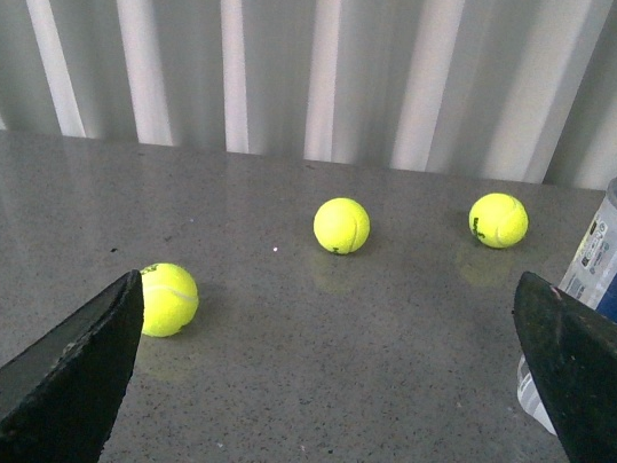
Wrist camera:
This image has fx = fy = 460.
Operator: What direction, left or right, puts the gripper in line with the can at (608, 269)? Return JSON.
Robot: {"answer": "right"}
Operator: From this vantage point, how far off is the can at (608, 269) in centimetres? Round it. Return JSON.
Robot: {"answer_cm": 30}
